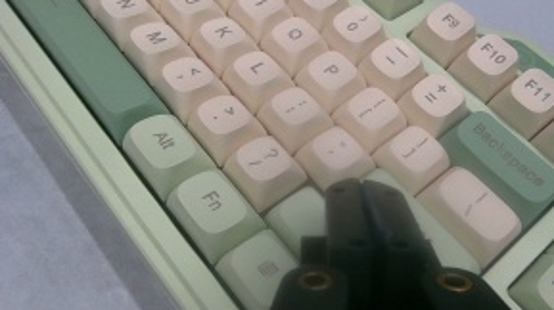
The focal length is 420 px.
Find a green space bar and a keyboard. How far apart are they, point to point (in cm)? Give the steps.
Green space bar: at (121, 100), depth ~ 11.9 cm
Keyboard: at (230, 90), depth ~ 13.2 cm
Difference across the image ~ 2.9 cm
Depth difference = 13.2 - 11.9 = 1.3 cm
Total distance = sqrt(difference across the image**2 + depth difference**2) = sqrt(2.9**2 + 1.3**2) = 3.2 cm
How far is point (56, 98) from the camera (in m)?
0.126
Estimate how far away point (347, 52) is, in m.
0.139
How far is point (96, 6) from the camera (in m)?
0.137
